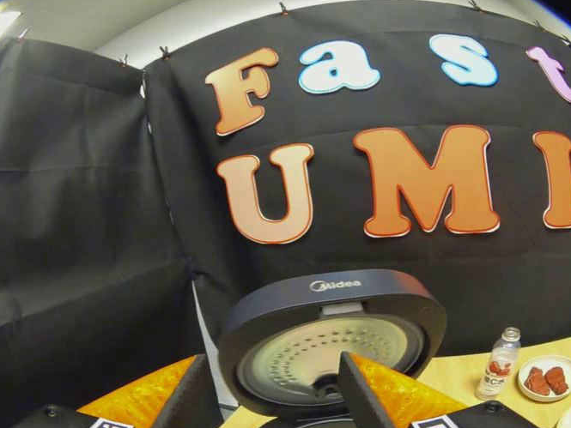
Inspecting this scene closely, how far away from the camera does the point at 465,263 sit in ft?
1.937

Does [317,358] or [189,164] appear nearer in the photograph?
[317,358]

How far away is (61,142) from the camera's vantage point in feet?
1.924

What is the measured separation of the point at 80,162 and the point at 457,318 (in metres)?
1.200

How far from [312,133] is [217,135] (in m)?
0.358

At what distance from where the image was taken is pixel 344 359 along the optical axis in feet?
0.421

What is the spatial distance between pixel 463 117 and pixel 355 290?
2.182 ft

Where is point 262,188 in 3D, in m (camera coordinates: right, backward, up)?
(-0.072, -0.859, 0.093)

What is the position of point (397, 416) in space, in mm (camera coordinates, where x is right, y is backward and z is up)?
(44, -68, -82)

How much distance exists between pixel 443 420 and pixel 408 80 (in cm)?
81.1

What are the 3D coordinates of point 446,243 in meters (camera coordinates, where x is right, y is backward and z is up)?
(0.412, -0.613, -0.071)

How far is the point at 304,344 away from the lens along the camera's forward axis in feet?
0.789

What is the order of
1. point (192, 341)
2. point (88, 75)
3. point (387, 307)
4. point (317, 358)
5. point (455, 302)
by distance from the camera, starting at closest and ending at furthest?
point (387, 307) → point (317, 358) → point (455, 302) → point (88, 75) → point (192, 341)

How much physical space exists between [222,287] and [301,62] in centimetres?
97.7

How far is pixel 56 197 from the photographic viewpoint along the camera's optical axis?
21.54 inches

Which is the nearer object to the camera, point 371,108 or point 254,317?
point 254,317

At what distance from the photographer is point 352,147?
710 mm

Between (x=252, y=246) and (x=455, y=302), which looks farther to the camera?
(x=252, y=246)

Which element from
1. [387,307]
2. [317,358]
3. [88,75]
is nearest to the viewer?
[387,307]

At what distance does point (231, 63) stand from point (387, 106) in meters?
0.583

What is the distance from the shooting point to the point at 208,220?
100.0 cm

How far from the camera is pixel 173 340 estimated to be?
861 millimetres

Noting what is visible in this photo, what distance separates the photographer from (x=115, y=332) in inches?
24.10
